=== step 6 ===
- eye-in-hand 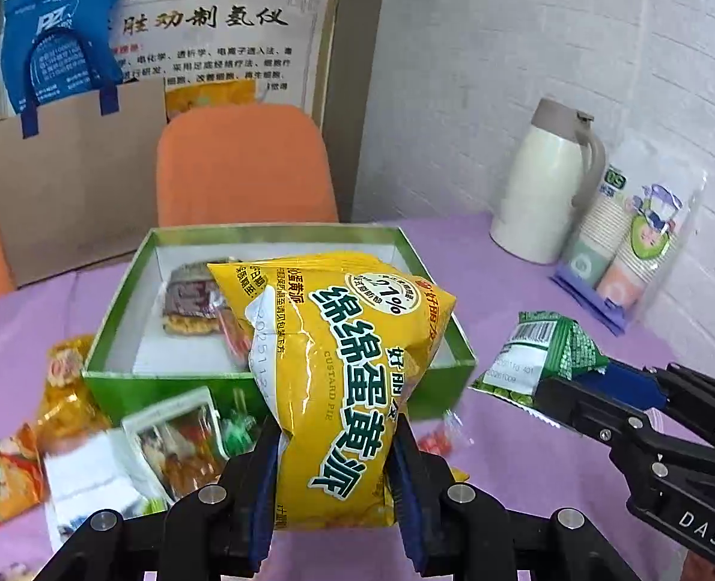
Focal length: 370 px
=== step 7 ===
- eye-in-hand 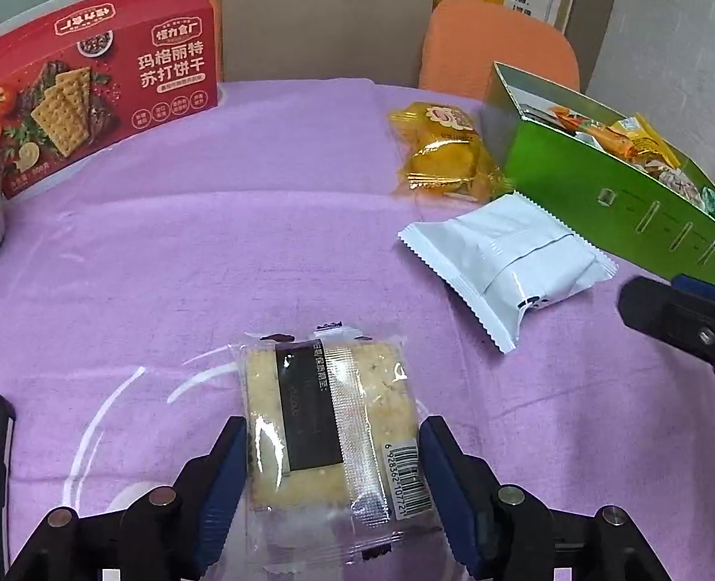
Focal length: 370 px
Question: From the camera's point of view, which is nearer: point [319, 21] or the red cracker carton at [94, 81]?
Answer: the red cracker carton at [94, 81]

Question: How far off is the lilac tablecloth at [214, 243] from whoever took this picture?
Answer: 18.3 cm

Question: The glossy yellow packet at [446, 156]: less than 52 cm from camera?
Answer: yes

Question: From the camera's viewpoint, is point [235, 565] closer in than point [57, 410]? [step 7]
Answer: yes

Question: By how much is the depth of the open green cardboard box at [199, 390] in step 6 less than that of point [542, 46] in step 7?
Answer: 36.0 cm

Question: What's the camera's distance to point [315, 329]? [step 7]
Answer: 15.3 cm

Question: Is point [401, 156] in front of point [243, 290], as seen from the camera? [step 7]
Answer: no

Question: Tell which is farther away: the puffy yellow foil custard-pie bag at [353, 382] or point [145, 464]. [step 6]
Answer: point [145, 464]

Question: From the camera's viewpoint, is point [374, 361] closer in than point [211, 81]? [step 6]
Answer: yes

